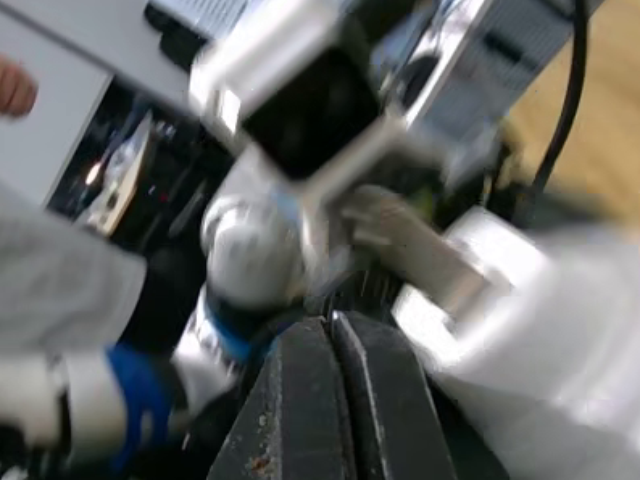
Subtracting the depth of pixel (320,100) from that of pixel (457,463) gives -12 cm.
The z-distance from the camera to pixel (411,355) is 8 cm.
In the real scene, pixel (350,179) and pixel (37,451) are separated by 25 cm, point to point.
